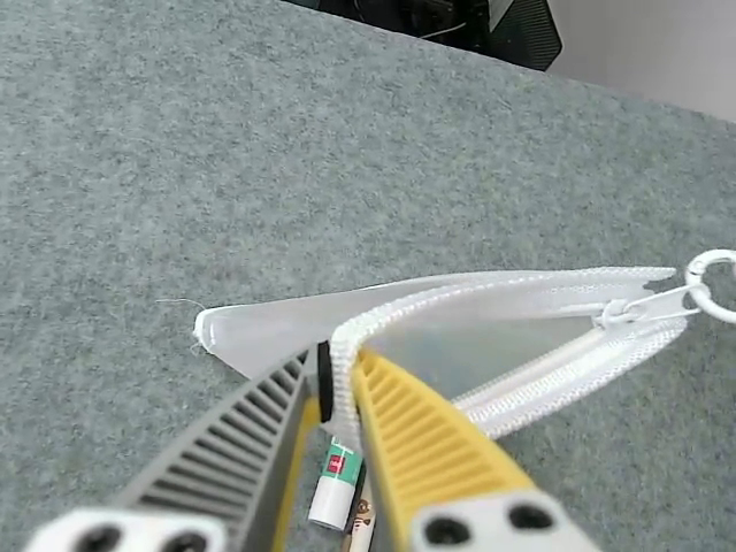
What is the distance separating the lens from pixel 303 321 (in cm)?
30.7

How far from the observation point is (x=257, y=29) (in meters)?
0.395

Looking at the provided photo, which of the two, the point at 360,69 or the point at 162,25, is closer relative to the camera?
the point at 162,25

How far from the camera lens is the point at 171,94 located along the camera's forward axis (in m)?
0.350

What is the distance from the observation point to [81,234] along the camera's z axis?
29.5 cm

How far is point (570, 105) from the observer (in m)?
0.478

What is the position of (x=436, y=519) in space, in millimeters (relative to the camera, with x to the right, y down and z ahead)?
(12, 36, 75)

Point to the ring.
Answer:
[713,285]

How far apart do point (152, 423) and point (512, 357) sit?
190 millimetres

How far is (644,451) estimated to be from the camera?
0.357m

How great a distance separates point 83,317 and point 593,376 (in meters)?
0.247

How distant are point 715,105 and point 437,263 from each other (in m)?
0.727

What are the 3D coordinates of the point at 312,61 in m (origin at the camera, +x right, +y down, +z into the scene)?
(-0.033, -0.158, 0.400)

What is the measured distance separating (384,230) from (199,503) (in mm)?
290

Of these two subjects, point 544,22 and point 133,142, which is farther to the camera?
point 544,22

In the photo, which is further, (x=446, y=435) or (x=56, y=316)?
(x=56, y=316)

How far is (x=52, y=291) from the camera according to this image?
10.96 inches

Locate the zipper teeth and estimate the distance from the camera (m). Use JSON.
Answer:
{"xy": [542, 358], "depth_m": 0.168}

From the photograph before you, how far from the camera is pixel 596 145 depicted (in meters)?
0.467
